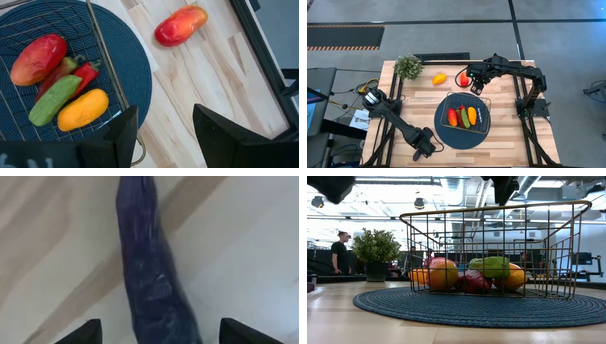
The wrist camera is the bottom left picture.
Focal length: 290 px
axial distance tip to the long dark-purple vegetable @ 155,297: 2.5 cm
